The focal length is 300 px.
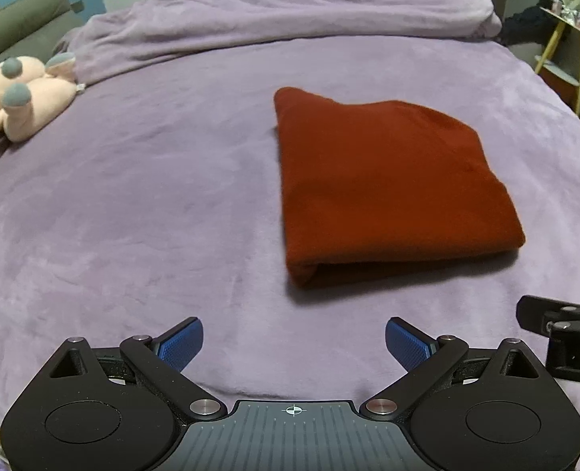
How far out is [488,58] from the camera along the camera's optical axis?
56.0 cm

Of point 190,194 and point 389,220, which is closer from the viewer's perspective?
point 389,220

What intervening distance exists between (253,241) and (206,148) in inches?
7.16

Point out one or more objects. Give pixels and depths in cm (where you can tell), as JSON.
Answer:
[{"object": "pink plush toy", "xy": [20, 100]}, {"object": "rust-red knit garment", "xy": [392, 187], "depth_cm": 24.3}, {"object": "purple bed cover", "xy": [131, 207], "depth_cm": 33.0}]

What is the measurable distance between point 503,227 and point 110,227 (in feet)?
1.372

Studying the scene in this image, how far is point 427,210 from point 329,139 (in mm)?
115

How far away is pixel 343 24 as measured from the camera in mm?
619

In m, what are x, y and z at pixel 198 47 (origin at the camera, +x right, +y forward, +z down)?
(-0.244, 0.659, -0.507)

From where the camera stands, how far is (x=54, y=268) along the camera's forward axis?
281 mm

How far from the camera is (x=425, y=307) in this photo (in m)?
0.223

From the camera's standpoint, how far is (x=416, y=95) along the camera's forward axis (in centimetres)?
43.7

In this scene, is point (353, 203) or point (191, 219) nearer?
point (353, 203)

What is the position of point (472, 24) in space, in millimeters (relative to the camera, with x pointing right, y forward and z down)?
(555, 612, -659)

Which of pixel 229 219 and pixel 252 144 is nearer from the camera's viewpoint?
pixel 229 219

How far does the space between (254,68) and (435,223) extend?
0.505 m

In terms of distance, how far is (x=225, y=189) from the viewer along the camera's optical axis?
1.080ft

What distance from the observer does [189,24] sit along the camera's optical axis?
0.649m

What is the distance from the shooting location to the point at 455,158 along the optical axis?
0.265m
